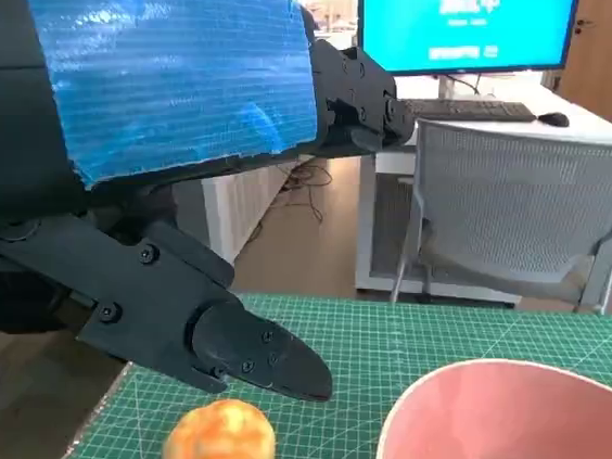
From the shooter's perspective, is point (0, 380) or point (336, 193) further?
point (336, 193)

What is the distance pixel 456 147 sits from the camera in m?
0.96

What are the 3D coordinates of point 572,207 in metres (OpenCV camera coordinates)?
(0.580, -0.047, 0.906)

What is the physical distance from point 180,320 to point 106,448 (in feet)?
0.99

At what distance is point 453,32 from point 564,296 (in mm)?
744

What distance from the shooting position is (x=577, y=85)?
11.332 feet

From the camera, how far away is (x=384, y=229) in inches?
63.73

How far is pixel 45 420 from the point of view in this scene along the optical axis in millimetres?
1282

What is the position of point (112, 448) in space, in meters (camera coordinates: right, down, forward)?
(-0.152, 0.172, 0.337)

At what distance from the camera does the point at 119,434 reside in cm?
34.8

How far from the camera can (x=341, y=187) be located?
112.07 inches

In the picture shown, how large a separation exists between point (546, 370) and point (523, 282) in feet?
2.77

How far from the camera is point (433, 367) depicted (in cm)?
41.4

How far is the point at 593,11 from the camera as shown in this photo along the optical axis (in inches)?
126.38

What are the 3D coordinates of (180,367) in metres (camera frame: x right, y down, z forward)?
(-0.031, 0.034, 0.106)

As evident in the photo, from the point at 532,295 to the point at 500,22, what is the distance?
725 millimetres

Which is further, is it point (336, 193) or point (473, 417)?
point (336, 193)

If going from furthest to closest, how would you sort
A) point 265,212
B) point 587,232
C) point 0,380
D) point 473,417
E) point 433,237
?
point 265,212 > point 0,380 > point 433,237 > point 587,232 > point 473,417

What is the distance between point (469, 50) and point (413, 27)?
17.0 cm

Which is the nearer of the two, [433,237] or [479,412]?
[479,412]

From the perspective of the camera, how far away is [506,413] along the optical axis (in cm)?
28.9

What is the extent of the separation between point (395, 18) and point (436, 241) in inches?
23.58

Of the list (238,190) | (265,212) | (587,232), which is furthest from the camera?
(265,212)
